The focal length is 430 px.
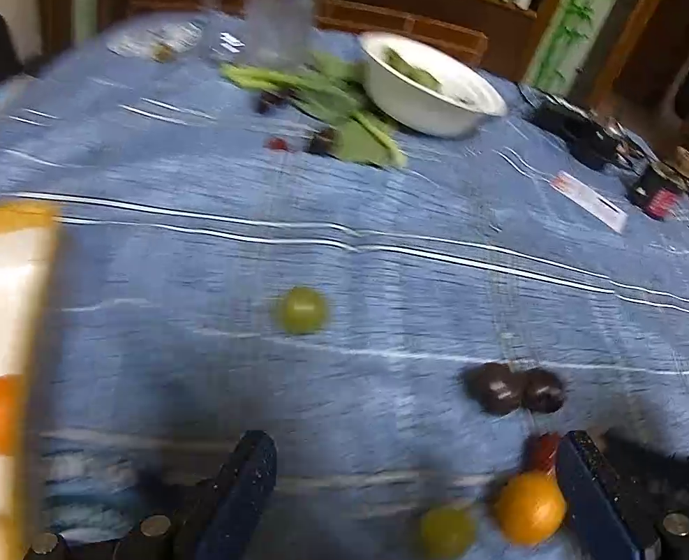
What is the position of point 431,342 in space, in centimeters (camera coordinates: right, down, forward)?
(4.6, 3.3, 22.5)

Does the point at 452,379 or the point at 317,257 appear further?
the point at 317,257

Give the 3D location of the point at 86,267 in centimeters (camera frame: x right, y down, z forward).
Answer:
(-15.1, -1.0, 21.8)

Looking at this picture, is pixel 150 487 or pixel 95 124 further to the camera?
pixel 95 124

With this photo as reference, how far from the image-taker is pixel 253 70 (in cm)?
39.5

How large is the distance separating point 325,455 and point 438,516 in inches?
2.16

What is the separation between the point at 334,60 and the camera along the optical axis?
0.428m

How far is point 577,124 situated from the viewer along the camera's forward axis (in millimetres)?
444

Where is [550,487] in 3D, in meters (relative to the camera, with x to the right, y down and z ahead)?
(0.083, 0.086, 0.148)

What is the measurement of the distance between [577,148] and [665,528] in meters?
0.488

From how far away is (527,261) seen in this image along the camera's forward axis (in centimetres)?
28.8

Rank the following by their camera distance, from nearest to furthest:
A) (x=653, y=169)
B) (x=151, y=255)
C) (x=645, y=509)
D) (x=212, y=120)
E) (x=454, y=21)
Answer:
(x=645, y=509), (x=151, y=255), (x=212, y=120), (x=653, y=169), (x=454, y=21)

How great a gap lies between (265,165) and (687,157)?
436 mm

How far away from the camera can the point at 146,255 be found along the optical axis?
0.760ft

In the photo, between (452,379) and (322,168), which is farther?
(322,168)

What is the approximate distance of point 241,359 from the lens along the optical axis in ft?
0.658

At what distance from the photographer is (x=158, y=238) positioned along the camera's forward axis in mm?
241

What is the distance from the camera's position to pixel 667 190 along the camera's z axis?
37.4 cm

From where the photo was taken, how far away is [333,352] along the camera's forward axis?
0.696 feet

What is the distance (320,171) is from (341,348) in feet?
0.459

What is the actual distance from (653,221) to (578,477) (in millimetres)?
442

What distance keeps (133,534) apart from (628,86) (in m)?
5.013

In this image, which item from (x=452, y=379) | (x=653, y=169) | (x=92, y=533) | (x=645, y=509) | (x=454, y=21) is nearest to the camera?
(x=645, y=509)
